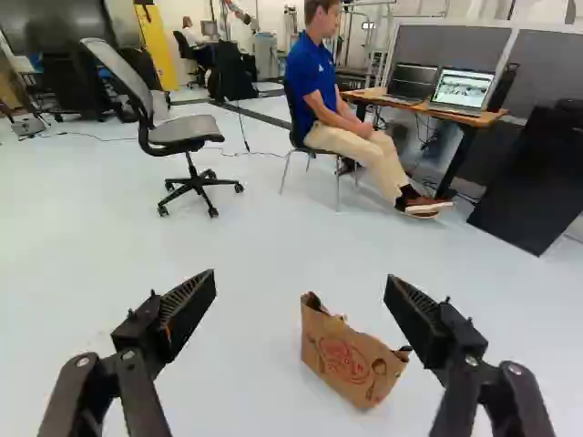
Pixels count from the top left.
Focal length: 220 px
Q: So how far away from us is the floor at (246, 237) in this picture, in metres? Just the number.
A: 1.490
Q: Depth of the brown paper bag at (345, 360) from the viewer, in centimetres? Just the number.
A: 73.9
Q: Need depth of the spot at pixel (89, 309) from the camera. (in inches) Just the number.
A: 42.6
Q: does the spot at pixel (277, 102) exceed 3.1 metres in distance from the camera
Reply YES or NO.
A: YES
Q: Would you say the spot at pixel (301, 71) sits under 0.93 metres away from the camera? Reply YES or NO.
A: NO
